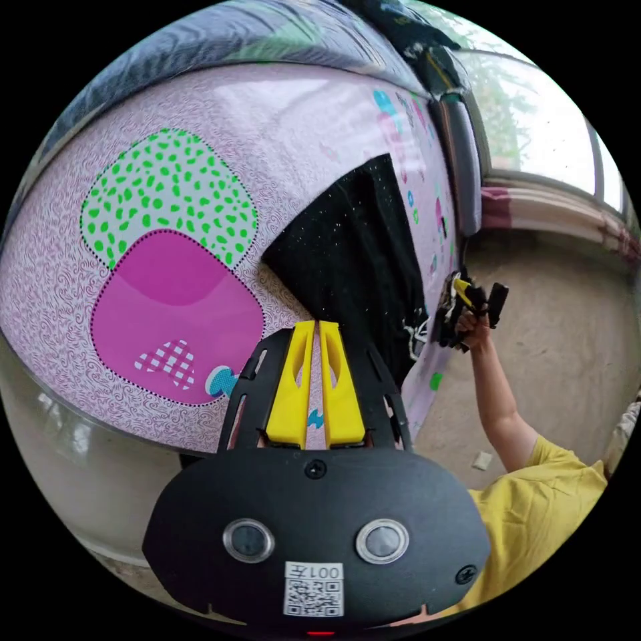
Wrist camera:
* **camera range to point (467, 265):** 125.6 centimeters
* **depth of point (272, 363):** 9.0 centimeters
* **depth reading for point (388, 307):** 37.6 centimeters
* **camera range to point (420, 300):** 50.4 centimeters
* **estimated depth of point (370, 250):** 28.7 centimeters
